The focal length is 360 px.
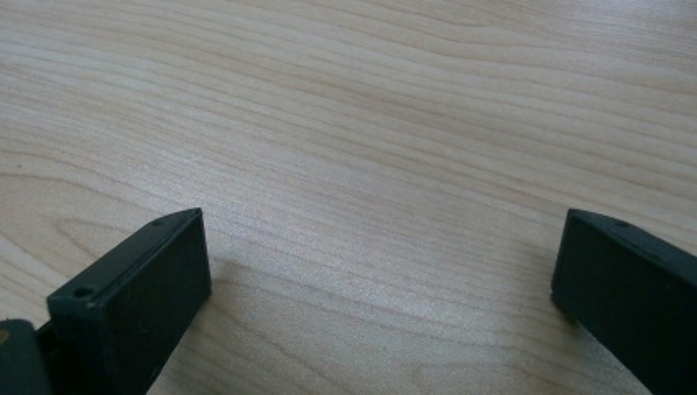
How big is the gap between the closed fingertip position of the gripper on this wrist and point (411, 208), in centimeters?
1.3

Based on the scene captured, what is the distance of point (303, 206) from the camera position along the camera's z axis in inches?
4.22

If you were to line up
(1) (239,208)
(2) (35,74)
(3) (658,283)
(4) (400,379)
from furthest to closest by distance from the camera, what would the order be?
(2) (35,74)
(1) (239,208)
(4) (400,379)
(3) (658,283)

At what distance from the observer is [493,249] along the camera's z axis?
0.331 ft

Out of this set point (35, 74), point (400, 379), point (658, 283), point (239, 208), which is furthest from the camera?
point (35, 74)

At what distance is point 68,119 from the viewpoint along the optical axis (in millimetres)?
123

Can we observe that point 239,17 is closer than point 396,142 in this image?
No

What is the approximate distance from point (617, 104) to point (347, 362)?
0.12m

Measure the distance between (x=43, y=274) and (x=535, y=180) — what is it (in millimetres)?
146

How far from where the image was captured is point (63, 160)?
11.5cm

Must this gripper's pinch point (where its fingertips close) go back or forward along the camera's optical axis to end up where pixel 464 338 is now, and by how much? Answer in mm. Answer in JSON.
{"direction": "back", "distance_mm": 22}

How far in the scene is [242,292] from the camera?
0.10 metres

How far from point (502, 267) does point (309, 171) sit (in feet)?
0.21

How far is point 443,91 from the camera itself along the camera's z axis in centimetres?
12.6

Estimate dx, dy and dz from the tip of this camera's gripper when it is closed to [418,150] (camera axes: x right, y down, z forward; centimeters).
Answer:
(1.4, -2.4, 0.3)

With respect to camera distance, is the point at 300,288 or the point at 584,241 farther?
the point at 300,288

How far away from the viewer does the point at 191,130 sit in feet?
0.39

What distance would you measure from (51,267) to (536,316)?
133 mm

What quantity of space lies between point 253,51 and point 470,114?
0.275 ft

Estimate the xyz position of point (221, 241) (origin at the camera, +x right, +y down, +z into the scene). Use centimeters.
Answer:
(-3.6, 1.2, 10.3)

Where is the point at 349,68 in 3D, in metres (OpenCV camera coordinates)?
(0.001, -0.048, 0.132)

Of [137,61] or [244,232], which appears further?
[137,61]

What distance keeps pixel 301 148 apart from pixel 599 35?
125 mm

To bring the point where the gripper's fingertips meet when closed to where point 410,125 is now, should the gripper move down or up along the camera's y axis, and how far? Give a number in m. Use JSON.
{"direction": "up", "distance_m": 0.033}

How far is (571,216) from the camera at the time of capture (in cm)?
7.8

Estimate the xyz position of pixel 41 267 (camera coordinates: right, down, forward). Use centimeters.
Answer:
(-8.6, 1.9, 10.0)

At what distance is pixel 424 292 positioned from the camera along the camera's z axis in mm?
96
